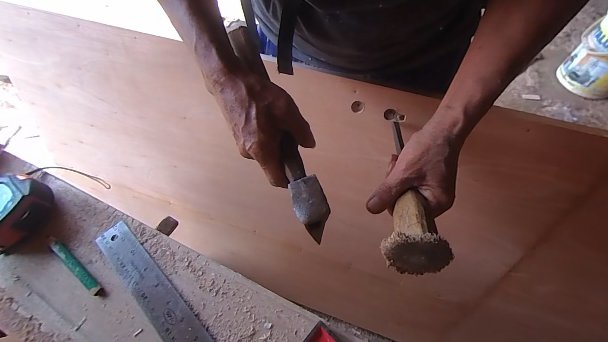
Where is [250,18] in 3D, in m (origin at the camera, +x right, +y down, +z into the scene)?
(-0.090, -0.254, 0.448)

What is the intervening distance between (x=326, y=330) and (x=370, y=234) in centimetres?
37.7

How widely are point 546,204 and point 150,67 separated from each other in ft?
2.56

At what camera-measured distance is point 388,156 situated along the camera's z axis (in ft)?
1.65

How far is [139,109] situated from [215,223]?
0.36 metres

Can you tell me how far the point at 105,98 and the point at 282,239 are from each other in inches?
22.16

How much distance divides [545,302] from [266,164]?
67.4cm

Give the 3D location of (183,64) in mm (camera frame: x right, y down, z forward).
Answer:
(-244, -217, 545)

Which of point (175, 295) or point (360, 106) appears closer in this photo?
point (175, 295)

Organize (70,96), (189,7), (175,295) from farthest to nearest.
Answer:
(70,96) > (175,295) > (189,7)

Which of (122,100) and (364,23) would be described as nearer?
(364,23)

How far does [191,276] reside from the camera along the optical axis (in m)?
0.31

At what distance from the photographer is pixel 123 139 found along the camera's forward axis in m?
0.70

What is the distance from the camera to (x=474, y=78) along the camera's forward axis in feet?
0.92

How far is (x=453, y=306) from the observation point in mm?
661

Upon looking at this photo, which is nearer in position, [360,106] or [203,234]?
[360,106]

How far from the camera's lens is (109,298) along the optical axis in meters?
0.30

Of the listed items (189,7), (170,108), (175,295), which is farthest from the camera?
(170,108)

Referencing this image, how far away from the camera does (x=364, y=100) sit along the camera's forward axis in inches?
18.25

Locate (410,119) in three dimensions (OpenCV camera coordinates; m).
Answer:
(0.177, -0.086, 0.447)

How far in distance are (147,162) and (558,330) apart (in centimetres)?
104.3

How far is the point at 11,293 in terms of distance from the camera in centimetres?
30.3

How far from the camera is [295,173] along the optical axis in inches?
11.32
